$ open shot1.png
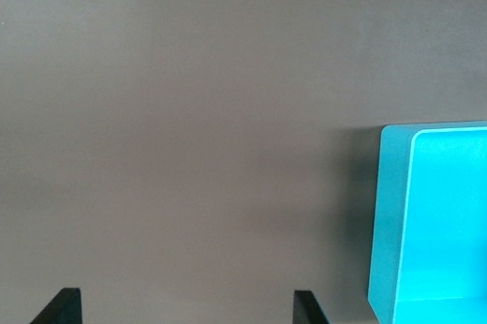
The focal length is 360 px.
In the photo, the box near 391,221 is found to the right of the gripper.
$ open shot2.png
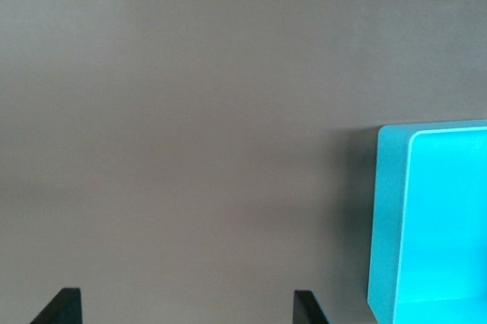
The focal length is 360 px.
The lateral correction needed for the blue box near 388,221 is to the right.
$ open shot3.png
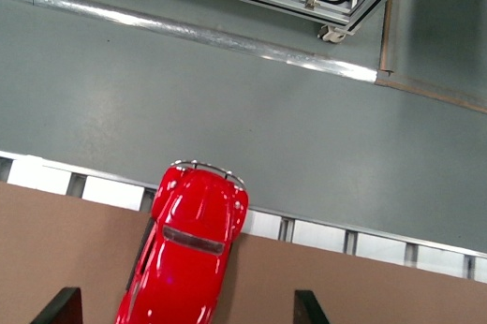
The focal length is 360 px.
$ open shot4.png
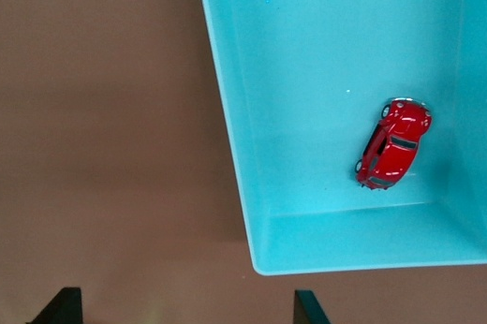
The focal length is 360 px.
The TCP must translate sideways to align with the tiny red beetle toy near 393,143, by twenty centimetres right.
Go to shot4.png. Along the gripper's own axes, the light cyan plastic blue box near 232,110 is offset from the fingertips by three centimetres right, nine centimetres up and eighteen centimetres forward.
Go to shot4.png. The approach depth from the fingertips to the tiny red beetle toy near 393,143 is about twenty-two centimetres.
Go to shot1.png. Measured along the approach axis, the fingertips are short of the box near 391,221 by thirty-three centimetres.
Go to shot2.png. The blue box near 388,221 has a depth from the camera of fifty centimetres.
